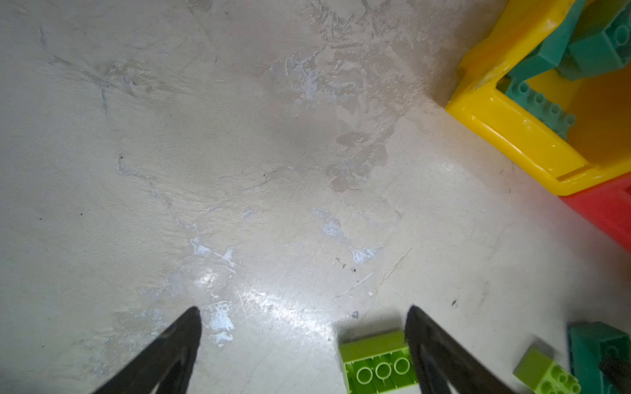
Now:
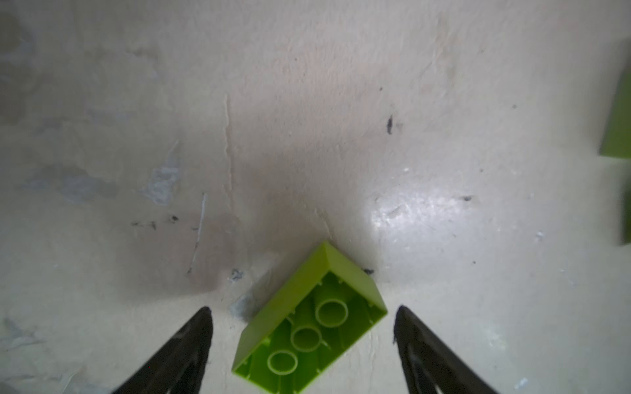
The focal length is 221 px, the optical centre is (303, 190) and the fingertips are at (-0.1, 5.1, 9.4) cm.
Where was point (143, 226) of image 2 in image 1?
[339, 262]
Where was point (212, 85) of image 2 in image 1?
[410, 240]
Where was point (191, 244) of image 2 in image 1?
[350, 286]
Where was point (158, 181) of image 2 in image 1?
[362, 252]
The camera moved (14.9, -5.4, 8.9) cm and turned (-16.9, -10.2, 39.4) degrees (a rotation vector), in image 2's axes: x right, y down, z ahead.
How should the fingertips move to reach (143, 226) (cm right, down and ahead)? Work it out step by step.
In image 1: (339, 262)
Lens distortion: small
Corrected for the turn = (339, 262) rotated by (16.9, 10.2, -39.4) degrees = (394, 148)
Parallax in x = 394 - 143 = 251 px
Pixels from centre = 394 - 303 = 91 px
Depth = (focal length * move right - pixels from centre * move ahead) / parallax = (221 * 14.9 - 91 * 8.9) / 251 = (3292.9 - 809.9) / 251 = 2483 / 251 = 9.9 cm
Right of the camera = (x - centre x) * depth / focal length = (143 - 303) * 9.9 / 221 = -7.2 cm
Down from the camera = (y - centre y) * depth / focal length = (226 - 190) * 9.9 / 221 = 1.6 cm
From the fingertips = (right, down, depth) - fingertips = (-7.2, 1.6, 9.9) - (-0.1, 5.1, 9.4) = (-7.1, -3.5, 0.5) cm
Between the fingers? no
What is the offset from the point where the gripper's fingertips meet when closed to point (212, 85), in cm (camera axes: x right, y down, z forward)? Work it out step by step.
In image 1: (410, 240)
Lens distortion: small
Corrected for the turn = (410, 240) rotated by (16.9, 10.2, -39.4) degrees = (451, 76)
Parallax in x = 451 - 212 = 239 px
Pixels from centre = 451 - 303 = 148 px
Depth = (focal length * move right - pixels from centre * move ahead) / parallax = (221 * 14.9 - 148 * 8.9) / 239 = (3292.9 - 1317.2) / 239 = 1975.7 / 239 = 8.3 cm
Right of the camera ~ -3.4 cm
Down from the camera ~ -3.7 cm
From the fingertips = (right, down, depth) - fingertips = (-3.4, -3.7, 8.3) - (-0.1, 5.1, 9.4) = (-3.3, -8.8, -1.1) cm
Between the fingers? no
